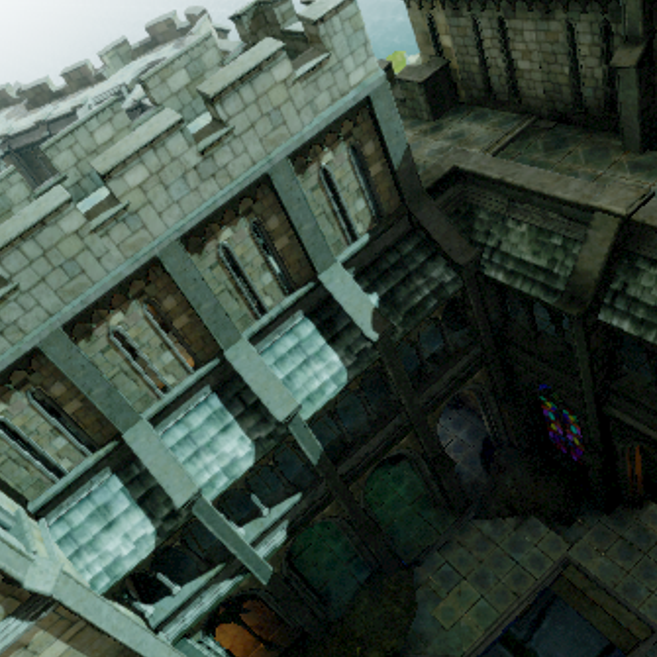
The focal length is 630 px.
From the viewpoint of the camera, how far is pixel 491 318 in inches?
754

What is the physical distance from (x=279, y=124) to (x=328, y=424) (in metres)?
10.1

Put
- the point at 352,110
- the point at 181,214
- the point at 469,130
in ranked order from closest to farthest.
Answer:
1. the point at 181,214
2. the point at 352,110
3. the point at 469,130

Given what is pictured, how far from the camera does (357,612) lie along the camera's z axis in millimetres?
21304

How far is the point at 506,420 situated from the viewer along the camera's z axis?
2245 centimetres

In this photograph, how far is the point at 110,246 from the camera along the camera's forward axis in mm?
12933

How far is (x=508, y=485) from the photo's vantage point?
74.6ft

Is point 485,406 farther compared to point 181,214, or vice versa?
point 485,406

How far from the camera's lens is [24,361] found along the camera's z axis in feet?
42.7

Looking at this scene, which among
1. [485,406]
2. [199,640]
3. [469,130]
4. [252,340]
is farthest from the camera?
[485,406]

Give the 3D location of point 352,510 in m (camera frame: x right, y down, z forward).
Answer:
(0.63, 5.56, 19.42)

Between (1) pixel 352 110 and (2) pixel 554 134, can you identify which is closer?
(1) pixel 352 110

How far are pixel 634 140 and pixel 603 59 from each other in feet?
7.02

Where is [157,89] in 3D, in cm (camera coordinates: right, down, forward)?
(-438, -608, 1548)

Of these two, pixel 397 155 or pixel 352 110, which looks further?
pixel 397 155

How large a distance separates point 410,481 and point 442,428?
8.37 feet

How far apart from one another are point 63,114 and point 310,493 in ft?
105

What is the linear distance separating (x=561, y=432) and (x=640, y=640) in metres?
7.08

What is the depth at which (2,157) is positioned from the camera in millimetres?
40861

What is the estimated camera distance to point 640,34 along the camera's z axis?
1462cm

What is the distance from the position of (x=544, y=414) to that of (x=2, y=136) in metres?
37.9

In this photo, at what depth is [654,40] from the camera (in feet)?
48.7

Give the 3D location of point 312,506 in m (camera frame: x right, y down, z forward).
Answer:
(-0.54, 5.21, 18.48)
